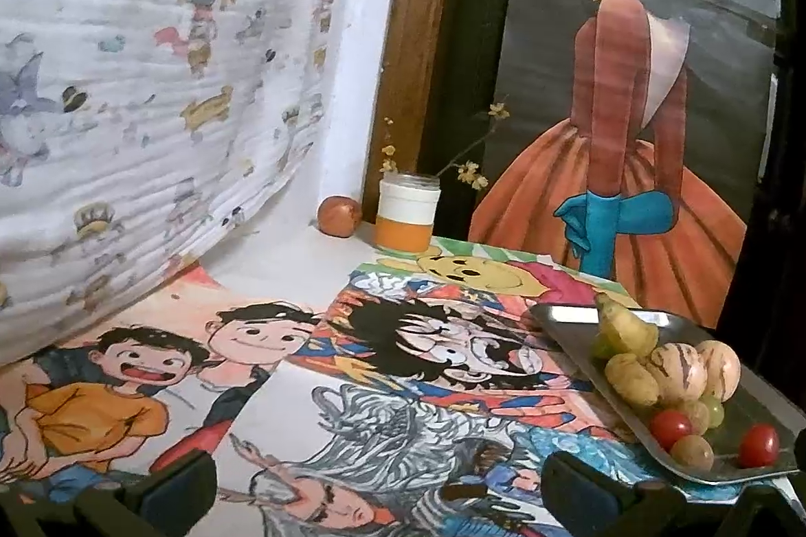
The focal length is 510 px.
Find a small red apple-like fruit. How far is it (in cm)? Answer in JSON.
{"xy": [341, 213], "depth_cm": 70.9}
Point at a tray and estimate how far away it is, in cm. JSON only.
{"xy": [753, 396], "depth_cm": 37.0}
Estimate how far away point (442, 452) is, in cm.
26.5
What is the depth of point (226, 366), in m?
0.320
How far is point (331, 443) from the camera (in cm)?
25.1
